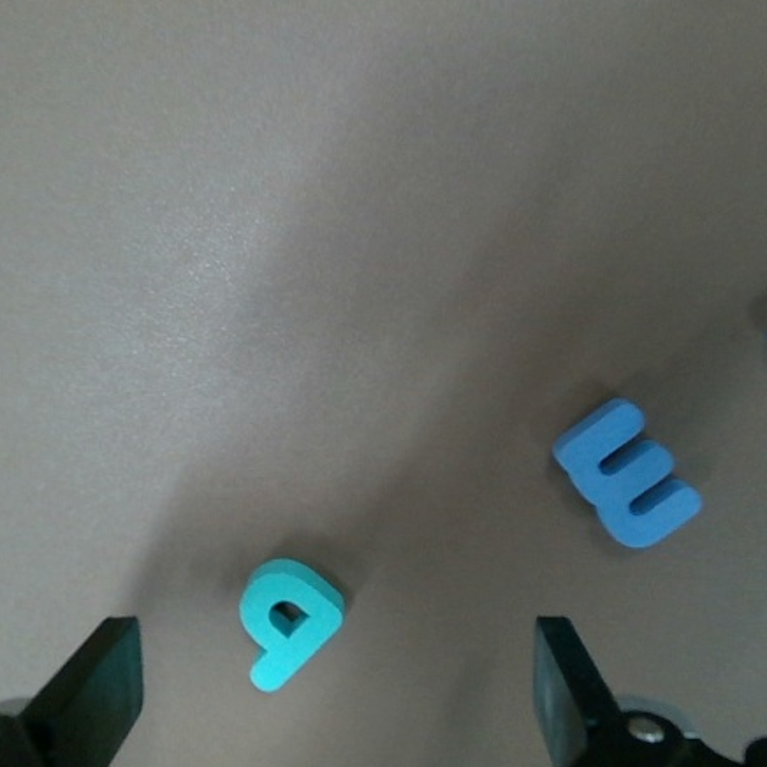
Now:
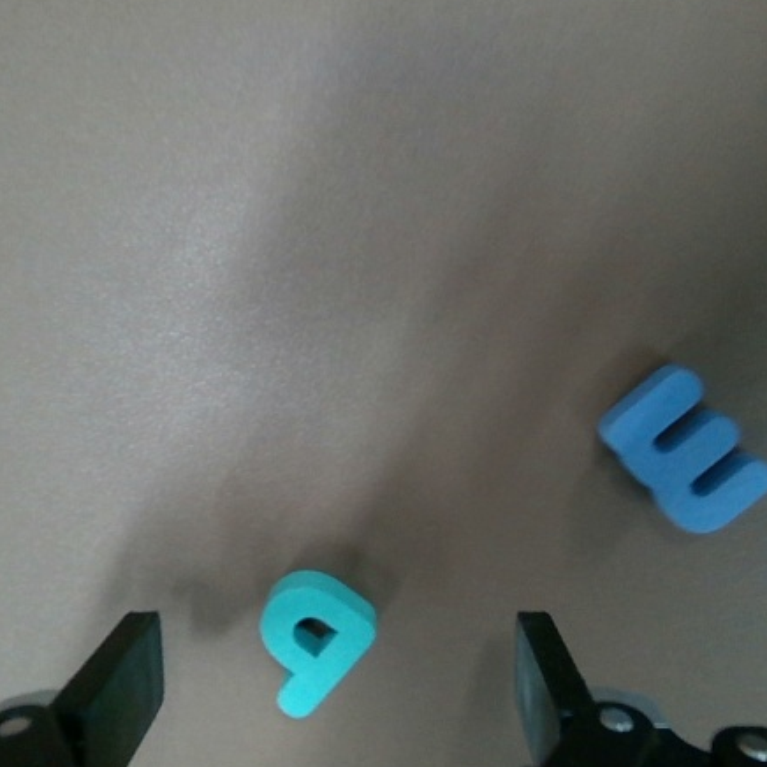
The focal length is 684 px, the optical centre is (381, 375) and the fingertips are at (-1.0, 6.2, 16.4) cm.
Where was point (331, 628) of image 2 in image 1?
[303, 612]
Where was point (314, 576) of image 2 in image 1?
[290, 564]
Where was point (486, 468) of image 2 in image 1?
[452, 478]
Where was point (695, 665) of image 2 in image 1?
[626, 667]
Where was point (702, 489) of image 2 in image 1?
[639, 509]
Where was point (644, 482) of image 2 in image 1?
[589, 500]
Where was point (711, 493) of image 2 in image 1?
[646, 513]
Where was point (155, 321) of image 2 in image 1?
[166, 326]
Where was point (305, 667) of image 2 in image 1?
[277, 646]
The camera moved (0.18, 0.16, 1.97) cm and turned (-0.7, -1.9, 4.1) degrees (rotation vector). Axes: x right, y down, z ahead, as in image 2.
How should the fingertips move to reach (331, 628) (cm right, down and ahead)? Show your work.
Match in image 1: (303, 612)
Lens distortion: small
Corrected for the turn = (303, 612) rotated by (0.7, 1.9, -4.1) degrees = (343, 606)
Shift in y = 606 - 628 = -22 px
Pixels from centre = 606 - 375 = 231 px
Depth = (focal length · move down - pixels from centre · move ahead) / shift = (684 · 0.16 - 231 · 1.97) / (-22) = (109.44 - 455.07) / (-22) = -345.63 / (-22) = 15.7 cm
Right of the camera = (x - centre x) · depth / focal length = (331 - 381) · 15.7 / 684 = -1.1 cm
Down from the camera = (y - centre y) · depth / focal length = (628 - 375) · 15.7 / 684 = 5.8 cm
From the fingertips = (right, down, depth) - fingertips = (-1.1, 5.8, 15.7) - (-1.0, 6.2, 16.4) = (-0.1, -0.4, -0.7) cm
Between the fingers? yes
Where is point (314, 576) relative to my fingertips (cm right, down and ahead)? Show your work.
Match in image 1: (290, 564)
Lens distortion: small, but the parallax is too slight for a reliable depth
Depth by eye ≈ 16.2 cm
Right of the camera = (x - centre x) · depth / focal length = (314 - 381) · 16.2 / 684 = -1.6 cm
Down from the camera = (y - centre y) · depth / focal length = (576 - 375) · 16.2 / 684 = 4.8 cm
From the fingertips = (right, down, depth) - fingertips = (-1.6, 4.8, 16.2) - (-1.0, 6.2, 16.4) = (-0.6, -1.4, -0.2) cm
Between the fingers? maybe
